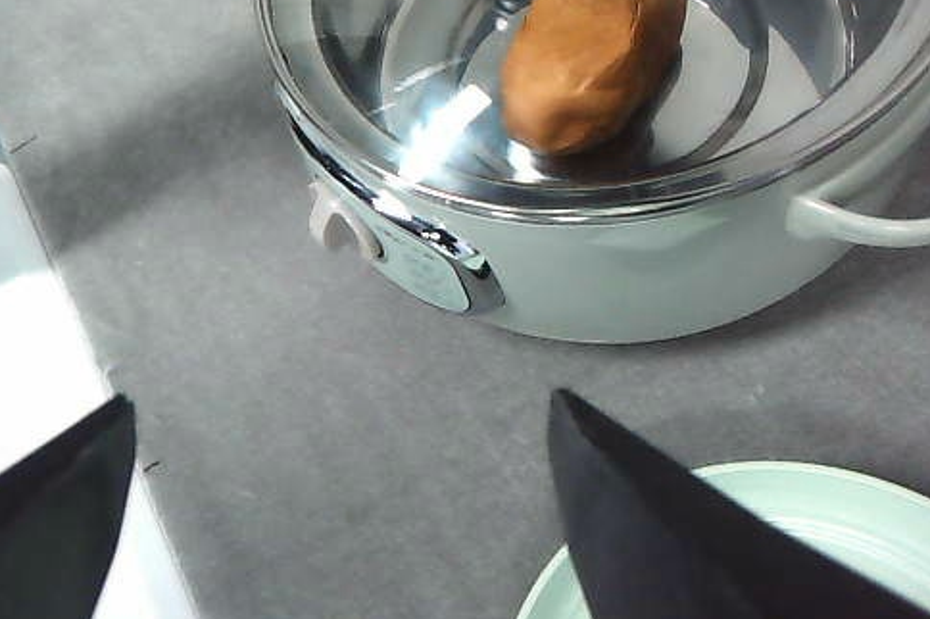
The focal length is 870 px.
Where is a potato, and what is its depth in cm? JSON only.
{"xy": [588, 56], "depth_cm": 31.6}
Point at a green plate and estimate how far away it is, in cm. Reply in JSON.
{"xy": [863, 521], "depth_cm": 30.4}
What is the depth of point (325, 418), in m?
0.394
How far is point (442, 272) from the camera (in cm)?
31.0
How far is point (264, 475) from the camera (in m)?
0.391
